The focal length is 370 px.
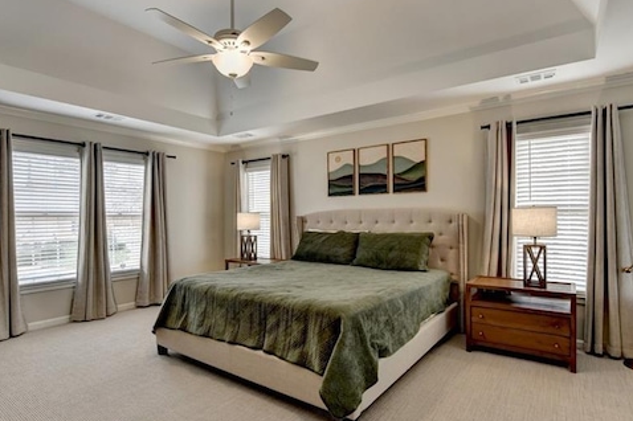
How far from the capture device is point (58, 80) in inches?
153

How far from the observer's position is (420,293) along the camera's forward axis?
10.4 feet

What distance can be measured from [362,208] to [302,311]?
265cm

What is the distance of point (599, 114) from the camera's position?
3.34 m

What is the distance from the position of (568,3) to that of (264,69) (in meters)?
3.21

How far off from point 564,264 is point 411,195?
1.75 m

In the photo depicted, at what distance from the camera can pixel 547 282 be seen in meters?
3.52

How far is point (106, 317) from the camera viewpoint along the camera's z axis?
188 inches

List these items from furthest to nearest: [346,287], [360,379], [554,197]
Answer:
[554,197], [346,287], [360,379]

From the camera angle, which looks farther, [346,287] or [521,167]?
[521,167]

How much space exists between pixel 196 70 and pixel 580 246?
4.95 metres

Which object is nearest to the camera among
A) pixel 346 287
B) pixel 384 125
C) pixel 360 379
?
pixel 360 379

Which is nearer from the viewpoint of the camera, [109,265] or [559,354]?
[559,354]

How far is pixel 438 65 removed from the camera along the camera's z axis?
3.61 meters

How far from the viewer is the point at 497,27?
320 cm

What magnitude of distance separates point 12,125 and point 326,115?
3502mm

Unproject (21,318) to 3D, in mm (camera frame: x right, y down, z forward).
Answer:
(-3239, 1192, 4105)

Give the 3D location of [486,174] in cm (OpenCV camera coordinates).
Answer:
(181, -38, 392)

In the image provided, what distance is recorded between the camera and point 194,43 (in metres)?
4.43

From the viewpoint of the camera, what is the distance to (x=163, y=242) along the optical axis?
542cm

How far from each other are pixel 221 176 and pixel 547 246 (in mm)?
5028

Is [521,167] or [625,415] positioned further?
[521,167]

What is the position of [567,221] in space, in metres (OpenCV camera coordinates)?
(2.47, 0.11, 3.60)
